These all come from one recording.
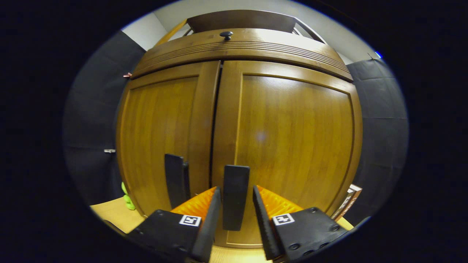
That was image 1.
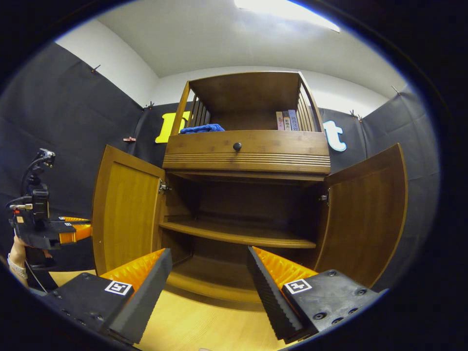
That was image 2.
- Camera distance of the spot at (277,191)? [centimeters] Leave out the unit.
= 80.2
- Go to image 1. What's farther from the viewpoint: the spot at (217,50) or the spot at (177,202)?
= spot at (217,50)
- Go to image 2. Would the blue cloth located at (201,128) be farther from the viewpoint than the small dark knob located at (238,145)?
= Yes
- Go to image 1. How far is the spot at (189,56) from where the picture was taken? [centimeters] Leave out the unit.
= 17.2
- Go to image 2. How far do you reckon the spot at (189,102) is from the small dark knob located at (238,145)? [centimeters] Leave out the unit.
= 99.6
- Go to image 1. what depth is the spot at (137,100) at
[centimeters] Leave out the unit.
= 18.6
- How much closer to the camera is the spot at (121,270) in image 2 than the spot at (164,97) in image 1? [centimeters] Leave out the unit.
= 10.6
